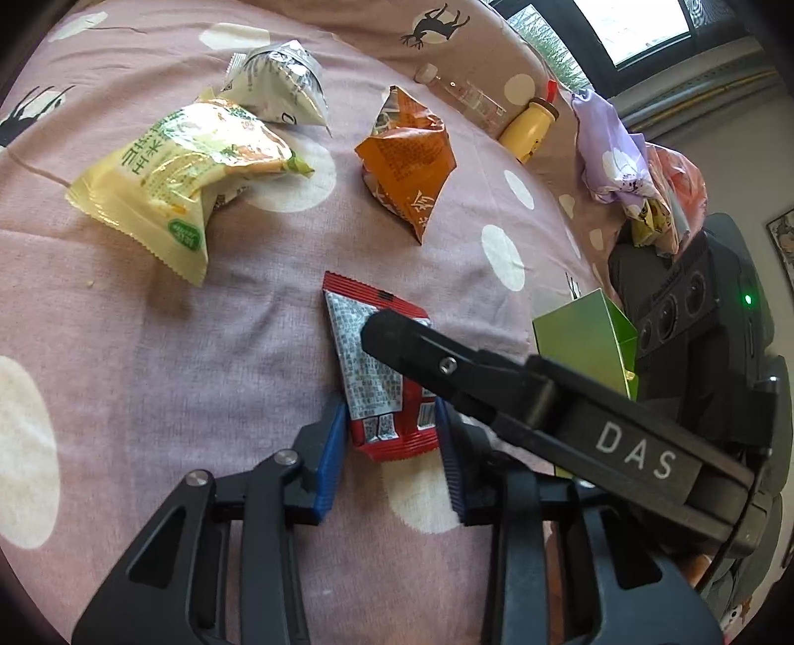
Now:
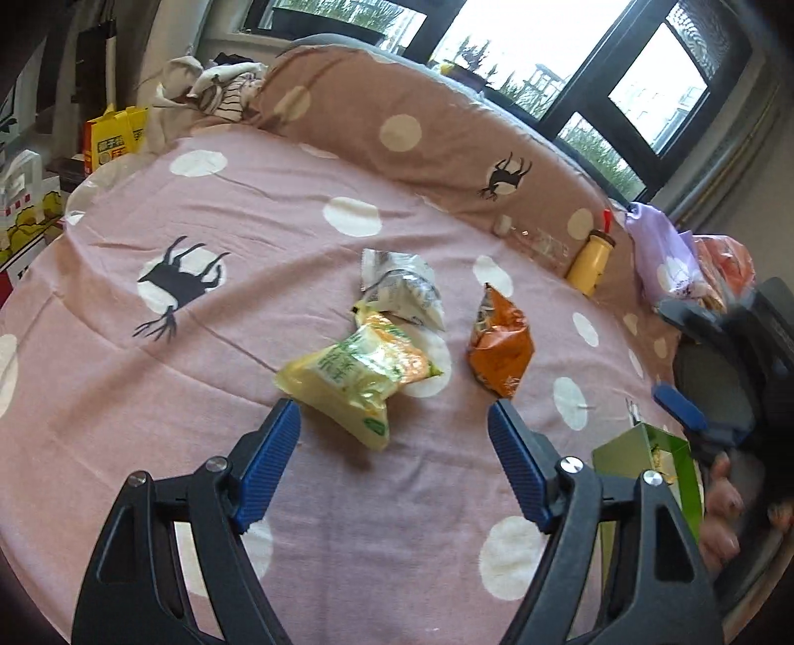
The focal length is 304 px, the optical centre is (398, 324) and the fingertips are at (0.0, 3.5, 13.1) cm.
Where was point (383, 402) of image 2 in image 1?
[199, 194]
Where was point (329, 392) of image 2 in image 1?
[126, 192]
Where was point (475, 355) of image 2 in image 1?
[368, 153]
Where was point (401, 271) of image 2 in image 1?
[269, 52]
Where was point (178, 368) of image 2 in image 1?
out of view
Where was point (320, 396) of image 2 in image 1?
[118, 204]
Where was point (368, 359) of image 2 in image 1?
[187, 138]
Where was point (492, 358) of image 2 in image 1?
[392, 159]
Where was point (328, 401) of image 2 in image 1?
[126, 208]
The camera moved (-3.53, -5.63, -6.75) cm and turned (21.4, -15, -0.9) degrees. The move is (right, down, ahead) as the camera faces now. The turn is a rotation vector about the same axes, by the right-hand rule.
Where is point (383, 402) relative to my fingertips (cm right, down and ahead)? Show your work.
Match in image 1: (199, 194)
Lens distortion: too large to triangulate
Estimated depth ≈ 17.4 cm
Right of the camera = (x − centre x) × depth ÷ focal length = (383 − 398) × 17.4 ÷ 304 = -0.9 cm
Down from the camera = (y − centre y) × depth ÷ focal length = (402 − 324) × 17.4 ÷ 304 = 4.5 cm
From the fingertips = (right, down, depth) − fingertips = (-0.9, 4.5, 17.4) − (0.0, 3.5, 13.1) = (-0.9, 1.0, 4.3) cm
Is that point where the fingertips would close? no
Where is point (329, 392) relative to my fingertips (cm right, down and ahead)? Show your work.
Match in image 1: (126, 192)
Lens distortion: too large to triangulate
Estimated depth ≈ 17.2 cm
Right of the camera ≈ -4.0 cm
Down from the camera ≈ 4.0 cm
From the fingertips = (right, down, depth) − fingertips = (-4.0, 4.0, 17.2) − (0.0, 3.5, 13.1) = (-4.0, 0.5, 4.1) cm
Is that point where the fingertips would close? no
